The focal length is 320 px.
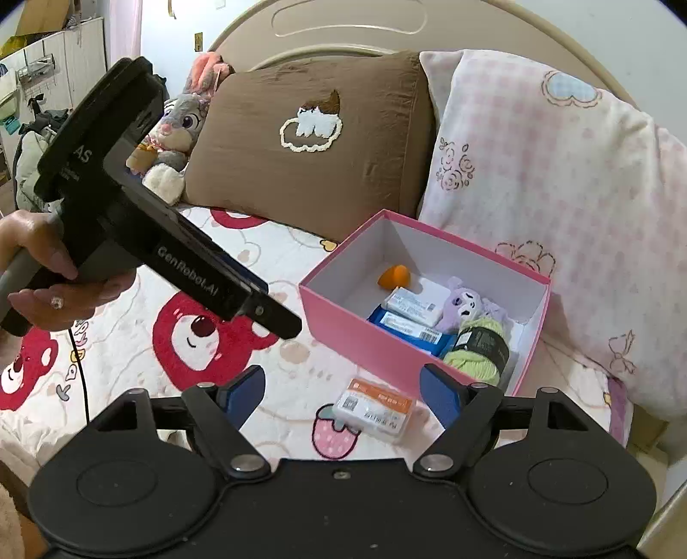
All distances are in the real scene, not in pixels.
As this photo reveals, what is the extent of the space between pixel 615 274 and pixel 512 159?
0.210m

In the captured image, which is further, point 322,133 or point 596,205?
point 322,133

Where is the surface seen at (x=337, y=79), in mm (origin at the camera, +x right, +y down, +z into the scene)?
(-5, -380, 462)

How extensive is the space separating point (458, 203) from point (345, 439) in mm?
356

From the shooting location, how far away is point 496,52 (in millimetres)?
300

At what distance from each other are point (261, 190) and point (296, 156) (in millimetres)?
120

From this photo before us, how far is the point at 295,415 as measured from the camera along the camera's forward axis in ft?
1.281

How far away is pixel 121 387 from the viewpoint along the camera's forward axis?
40.2cm

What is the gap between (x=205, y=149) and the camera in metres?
0.683

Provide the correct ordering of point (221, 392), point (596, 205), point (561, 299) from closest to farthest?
1. point (221, 392)
2. point (596, 205)
3. point (561, 299)

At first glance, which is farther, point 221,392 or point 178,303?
point 178,303

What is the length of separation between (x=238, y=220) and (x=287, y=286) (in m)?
0.258

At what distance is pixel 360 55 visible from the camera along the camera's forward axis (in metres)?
0.476

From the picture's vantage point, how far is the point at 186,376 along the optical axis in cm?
43.0

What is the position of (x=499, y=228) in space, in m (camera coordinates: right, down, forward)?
(0.225, -0.099, 0.407)

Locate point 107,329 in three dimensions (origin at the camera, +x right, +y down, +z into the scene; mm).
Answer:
(-437, 57, 484)

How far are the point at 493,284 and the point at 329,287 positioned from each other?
0.246 m

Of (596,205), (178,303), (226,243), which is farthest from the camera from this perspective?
(226,243)

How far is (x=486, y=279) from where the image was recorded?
0.446 meters

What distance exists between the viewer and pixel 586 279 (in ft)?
1.133

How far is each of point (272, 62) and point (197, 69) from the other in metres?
0.302

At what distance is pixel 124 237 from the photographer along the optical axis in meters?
0.117
